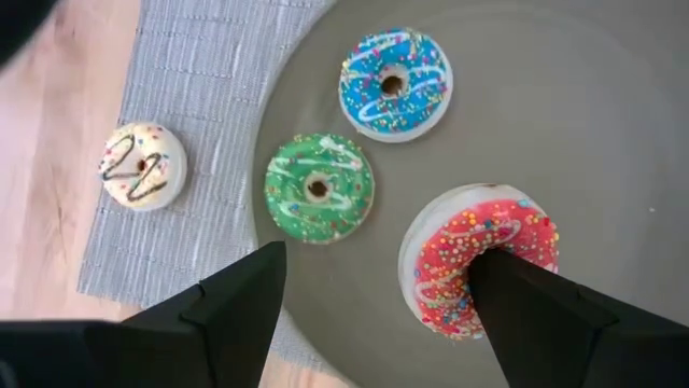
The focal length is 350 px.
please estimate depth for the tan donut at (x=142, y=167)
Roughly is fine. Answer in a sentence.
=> The camera depth at the tan donut at (x=142, y=167) is 183 mm.
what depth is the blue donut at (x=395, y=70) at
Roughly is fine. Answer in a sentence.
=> Looking through the camera, the blue donut at (x=395, y=70) is about 149 mm away.
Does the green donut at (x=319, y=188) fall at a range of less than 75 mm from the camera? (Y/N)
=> N
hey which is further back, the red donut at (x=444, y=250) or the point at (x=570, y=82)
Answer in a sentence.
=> Looking at the red donut at (x=444, y=250) and the point at (x=570, y=82), the one further back is the point at (x=570, y=82).
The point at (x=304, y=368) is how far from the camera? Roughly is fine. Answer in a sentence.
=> In this image, the depth of the point at (x=304, y=368) is roughly 179 mm.
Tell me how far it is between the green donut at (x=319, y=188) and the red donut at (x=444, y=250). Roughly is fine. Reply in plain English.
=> Straight-line distance, the green donut at (x=319, y=188) to the red donut at (x=444, y=250): 77 mm.
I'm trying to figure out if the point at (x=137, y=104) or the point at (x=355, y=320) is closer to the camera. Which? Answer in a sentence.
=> Measured from the camera, the closer of the point at (x=137, y=104) and the point at (x=355, y=320) is the point at (x=355, y=320).
